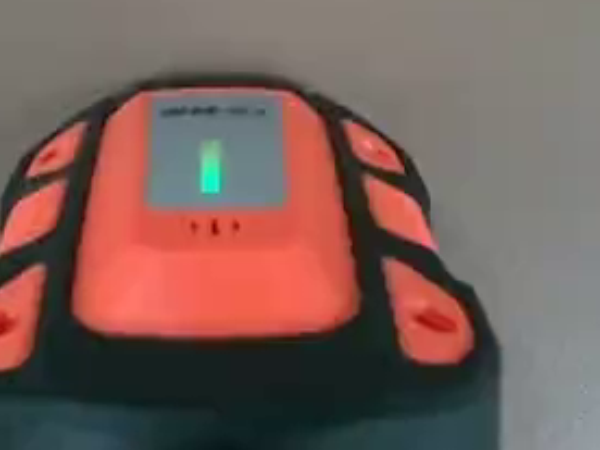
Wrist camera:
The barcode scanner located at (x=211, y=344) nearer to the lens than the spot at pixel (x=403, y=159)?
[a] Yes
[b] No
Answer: a
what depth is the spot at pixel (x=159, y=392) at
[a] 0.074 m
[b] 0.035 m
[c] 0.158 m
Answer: a
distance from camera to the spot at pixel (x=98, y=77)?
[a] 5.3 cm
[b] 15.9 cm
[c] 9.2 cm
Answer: b
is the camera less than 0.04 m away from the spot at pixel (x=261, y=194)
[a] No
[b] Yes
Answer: a
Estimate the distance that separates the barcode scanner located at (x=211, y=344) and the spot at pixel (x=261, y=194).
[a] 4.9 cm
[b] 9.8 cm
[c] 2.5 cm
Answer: c
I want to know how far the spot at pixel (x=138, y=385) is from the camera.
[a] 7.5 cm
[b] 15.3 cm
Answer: a
